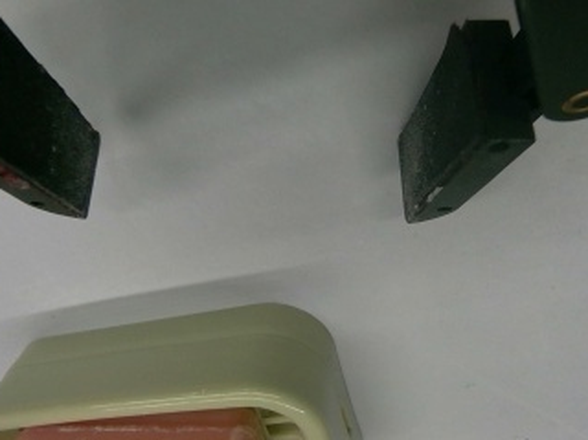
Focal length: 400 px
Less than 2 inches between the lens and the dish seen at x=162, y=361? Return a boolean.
false

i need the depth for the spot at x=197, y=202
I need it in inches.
4.5 inches

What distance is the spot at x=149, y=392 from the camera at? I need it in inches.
4.3 inches

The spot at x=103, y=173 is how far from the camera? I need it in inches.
4.5 inches

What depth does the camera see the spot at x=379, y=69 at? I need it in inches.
3.7 inches

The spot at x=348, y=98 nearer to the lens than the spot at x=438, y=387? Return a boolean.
true

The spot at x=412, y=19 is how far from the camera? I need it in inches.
3.5 inches

